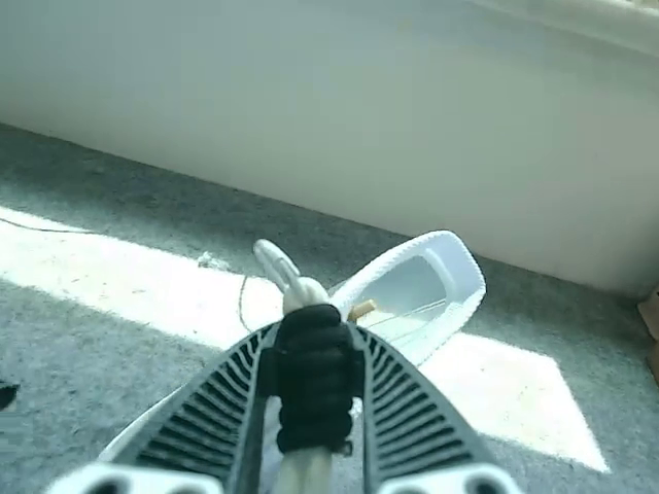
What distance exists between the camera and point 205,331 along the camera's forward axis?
1.169 ft

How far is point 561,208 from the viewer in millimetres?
476

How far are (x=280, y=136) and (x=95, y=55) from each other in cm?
19.5

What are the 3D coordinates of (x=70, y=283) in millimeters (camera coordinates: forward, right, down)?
(364, -212, 28)

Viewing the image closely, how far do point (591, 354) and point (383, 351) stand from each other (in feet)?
1.341

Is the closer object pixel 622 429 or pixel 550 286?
pixel 622 429

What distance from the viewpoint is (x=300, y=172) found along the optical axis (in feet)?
1.636

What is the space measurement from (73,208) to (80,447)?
0.245 m

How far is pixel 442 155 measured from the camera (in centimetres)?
46.2

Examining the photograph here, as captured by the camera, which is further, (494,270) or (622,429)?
(494,270)

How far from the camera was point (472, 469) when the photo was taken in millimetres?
74

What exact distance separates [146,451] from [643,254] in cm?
54.7

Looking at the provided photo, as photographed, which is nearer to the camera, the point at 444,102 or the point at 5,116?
the point at 444,102

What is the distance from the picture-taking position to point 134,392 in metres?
0.305

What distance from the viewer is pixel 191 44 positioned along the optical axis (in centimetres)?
43.6

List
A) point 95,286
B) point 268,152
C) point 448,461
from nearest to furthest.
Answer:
1. point 448,461
2. point 95,286
3. point 268,152

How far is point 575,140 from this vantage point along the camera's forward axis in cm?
43.3

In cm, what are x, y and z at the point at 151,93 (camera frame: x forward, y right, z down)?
(47.1, -19.2, -15.6)

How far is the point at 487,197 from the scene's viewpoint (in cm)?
48.2

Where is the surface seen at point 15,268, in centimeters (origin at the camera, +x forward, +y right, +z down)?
(36.4, -25.5, 1.6)

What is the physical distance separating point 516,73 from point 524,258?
20.7 cm

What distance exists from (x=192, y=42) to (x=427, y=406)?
0.438 m

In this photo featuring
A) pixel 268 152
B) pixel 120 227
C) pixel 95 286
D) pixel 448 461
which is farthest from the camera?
pixel 268 152
